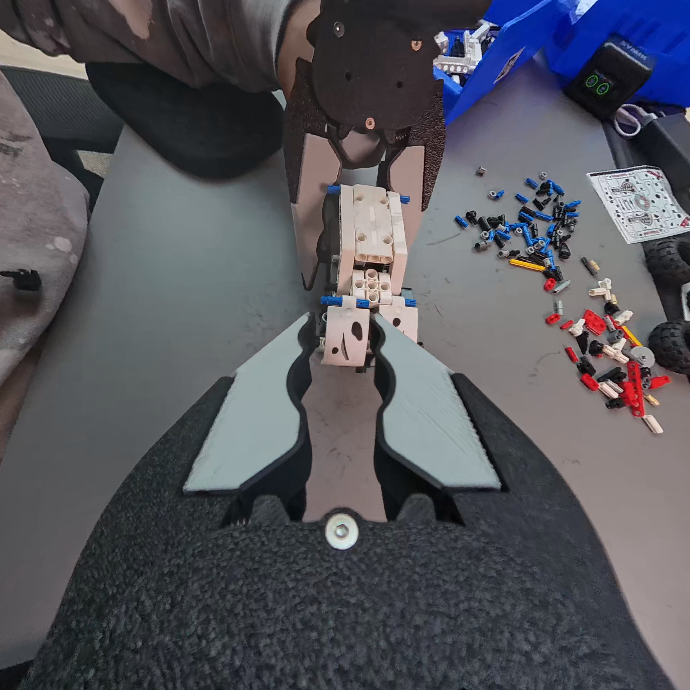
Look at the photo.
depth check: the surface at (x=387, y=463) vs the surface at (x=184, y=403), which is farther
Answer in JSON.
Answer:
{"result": "surface at (x=184, y=403)"}
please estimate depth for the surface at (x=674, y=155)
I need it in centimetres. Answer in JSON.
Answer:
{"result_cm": 38.8}
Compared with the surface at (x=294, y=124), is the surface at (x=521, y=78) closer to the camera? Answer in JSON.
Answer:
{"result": false}
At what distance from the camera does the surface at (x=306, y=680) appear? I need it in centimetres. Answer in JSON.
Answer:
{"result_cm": 3.7}
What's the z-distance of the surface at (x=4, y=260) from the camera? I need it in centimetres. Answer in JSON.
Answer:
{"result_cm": 17.0}
